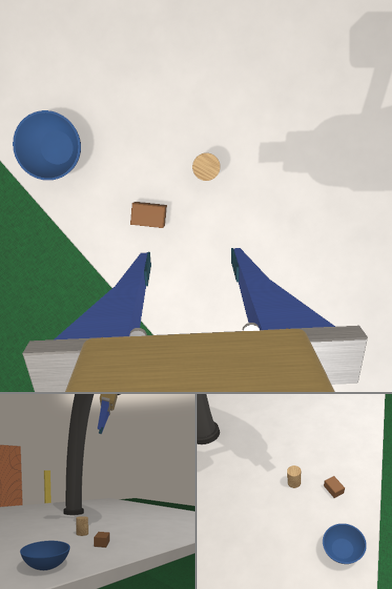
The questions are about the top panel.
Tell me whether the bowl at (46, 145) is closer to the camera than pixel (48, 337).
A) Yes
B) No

A

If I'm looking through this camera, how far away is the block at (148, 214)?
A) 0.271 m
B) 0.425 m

B

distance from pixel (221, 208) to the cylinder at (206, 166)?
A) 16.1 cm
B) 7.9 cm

B

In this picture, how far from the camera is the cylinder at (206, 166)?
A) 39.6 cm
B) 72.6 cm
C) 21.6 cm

A

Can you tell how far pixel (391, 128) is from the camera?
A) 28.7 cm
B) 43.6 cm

B

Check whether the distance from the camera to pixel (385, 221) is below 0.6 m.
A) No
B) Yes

B

